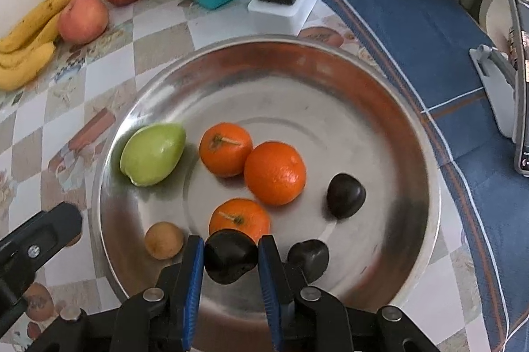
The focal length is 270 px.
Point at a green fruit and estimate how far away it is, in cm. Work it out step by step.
Pixel: (153, 150)
Endpoints: (130, 180), (175, 123)
Apparent size = √((175 - 130)² + (180 - 123)²) = 73 px
True size ≈ 5.3 cm
Distance from the camera = focal length × true size / apparent size = 270 × 5.3 / 73 = 19.6 cm
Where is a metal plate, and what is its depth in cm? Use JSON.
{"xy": [306, 94], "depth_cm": 20.5}
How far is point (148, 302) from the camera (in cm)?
7.2
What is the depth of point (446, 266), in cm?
13.9
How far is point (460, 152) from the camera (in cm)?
16.2
